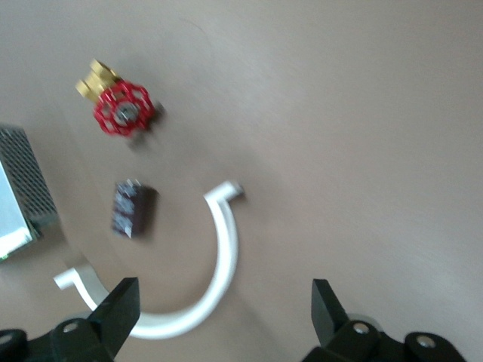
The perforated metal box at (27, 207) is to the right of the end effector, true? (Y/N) N
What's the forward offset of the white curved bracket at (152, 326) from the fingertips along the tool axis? 87 mm
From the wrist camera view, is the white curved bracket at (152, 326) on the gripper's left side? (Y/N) Y
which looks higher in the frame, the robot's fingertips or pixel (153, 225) pixel (153, 225)
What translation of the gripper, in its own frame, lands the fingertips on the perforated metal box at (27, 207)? left 197 mm, then up 30 mm, then forward 116 mm
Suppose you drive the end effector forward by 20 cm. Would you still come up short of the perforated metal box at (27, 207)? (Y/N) N
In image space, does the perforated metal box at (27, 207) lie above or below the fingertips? above
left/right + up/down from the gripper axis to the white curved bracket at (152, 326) left 71 mm, then down 72 mm
